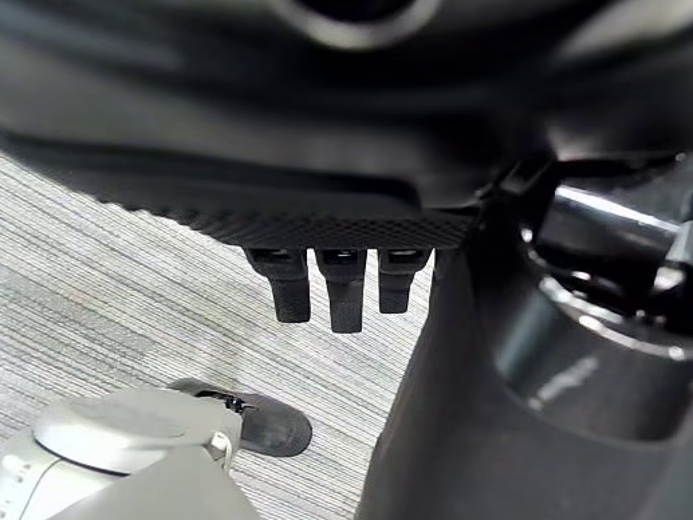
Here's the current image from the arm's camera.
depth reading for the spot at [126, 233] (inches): 21.8
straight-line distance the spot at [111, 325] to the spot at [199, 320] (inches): 3.8
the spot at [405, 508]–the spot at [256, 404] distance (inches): 19.3
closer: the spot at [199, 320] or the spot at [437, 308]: spot at [437, 308]
